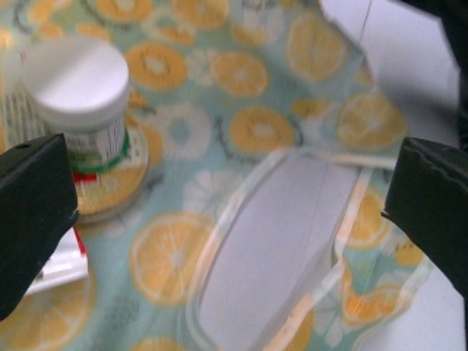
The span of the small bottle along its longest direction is 6 cm.
